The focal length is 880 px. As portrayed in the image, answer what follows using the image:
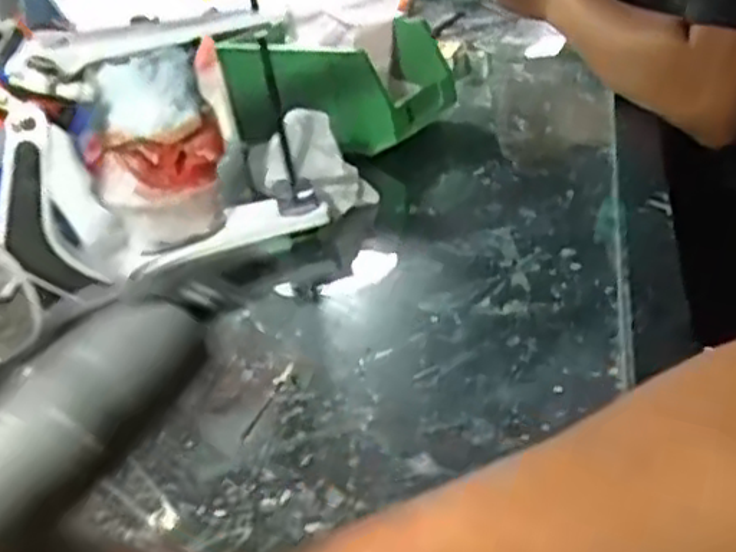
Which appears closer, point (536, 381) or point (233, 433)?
point (536, 381)

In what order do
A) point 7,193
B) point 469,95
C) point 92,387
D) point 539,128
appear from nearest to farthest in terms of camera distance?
point 92,387 < point 7,193 < point 539,128 < point 469,95

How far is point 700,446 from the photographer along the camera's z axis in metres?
0.250

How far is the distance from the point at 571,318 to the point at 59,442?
0.323m

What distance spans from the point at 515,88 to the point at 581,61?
71mm

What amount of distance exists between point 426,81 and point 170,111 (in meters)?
0.318

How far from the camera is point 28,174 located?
455mm

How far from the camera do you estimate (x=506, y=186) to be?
631 millimetres

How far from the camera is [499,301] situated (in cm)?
48.0

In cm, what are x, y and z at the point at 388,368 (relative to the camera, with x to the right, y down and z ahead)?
(1.1, 4.6, 43.8)

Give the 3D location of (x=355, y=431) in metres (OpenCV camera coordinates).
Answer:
(-0.005, 0.070, 0.400)

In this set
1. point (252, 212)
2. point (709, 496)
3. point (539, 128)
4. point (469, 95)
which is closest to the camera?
point (709, 496)

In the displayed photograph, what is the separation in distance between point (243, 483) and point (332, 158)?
11.16 inches

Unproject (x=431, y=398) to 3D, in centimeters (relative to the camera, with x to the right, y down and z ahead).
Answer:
(3.0, 5.7, 41.0)

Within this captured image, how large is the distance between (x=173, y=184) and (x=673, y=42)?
0.428 metres

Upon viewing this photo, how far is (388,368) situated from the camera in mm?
438

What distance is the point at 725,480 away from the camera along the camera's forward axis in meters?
0.241

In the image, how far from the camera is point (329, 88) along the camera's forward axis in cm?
70.7

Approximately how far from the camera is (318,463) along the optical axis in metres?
0.385

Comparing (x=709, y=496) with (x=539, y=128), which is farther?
(x=539, y=128)

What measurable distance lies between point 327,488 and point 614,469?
0.148 metres

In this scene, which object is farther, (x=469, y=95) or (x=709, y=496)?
(x=469, y=95)

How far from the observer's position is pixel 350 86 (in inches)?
27.41
